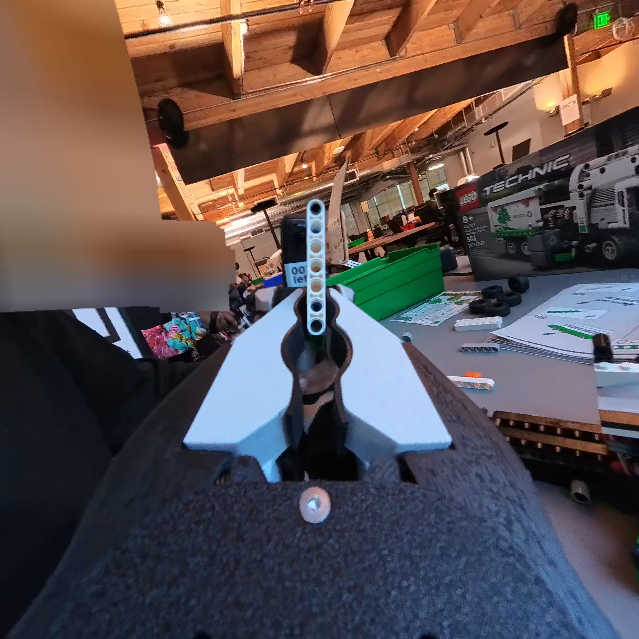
The vector from the green bin seen at (390, 276) to the instruction booklet seen at (570, 318) has a length of 28.5 centimetres.
From the viewpoint of this photo, the instruction booklet seen at (570, 318) is 29.8 centimetres away.
Measured from the camera, the surface at (240, 52) is 284.2 centimetres away.
Relative to the surface at (217, 53), the surface at (504, 58) is further back by 143.8 centimetres.
